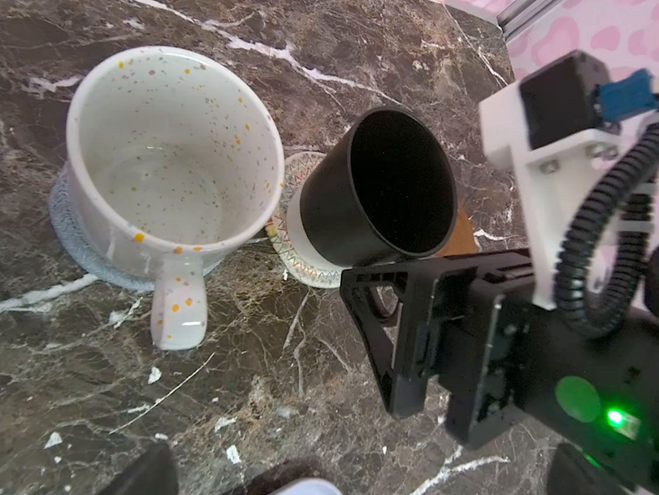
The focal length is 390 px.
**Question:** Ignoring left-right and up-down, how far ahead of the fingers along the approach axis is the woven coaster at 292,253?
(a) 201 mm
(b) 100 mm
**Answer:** (a) 201 mm

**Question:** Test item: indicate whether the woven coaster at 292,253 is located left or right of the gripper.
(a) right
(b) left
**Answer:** (b) left

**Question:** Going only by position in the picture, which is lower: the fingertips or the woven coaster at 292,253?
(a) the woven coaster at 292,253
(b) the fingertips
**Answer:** (b) the fingertips

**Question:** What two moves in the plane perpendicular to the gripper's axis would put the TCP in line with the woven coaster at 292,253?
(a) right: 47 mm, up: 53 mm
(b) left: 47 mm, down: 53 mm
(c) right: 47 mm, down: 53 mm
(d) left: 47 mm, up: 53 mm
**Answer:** (b) left: 47 mm, down: 53 mm

